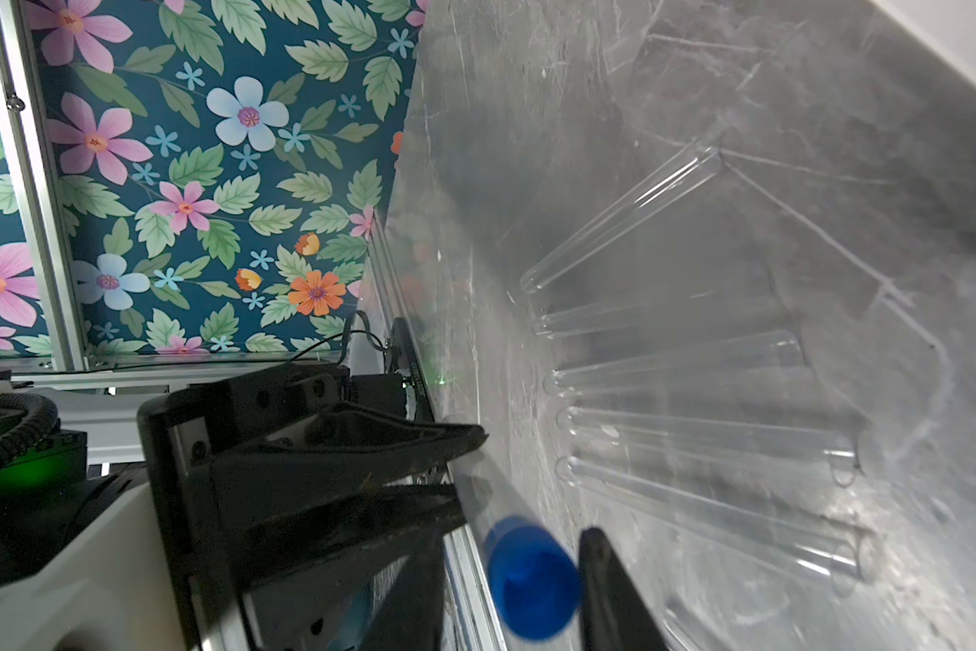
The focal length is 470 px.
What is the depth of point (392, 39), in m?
0.59
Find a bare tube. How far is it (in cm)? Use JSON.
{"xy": [813, 555], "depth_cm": 15.3}
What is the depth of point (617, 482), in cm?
23.2
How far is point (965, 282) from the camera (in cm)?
12.3
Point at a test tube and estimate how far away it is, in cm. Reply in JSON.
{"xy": [696, 164], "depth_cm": 19.8}
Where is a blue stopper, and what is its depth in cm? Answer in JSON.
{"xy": [533, 570], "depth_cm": 8.3}
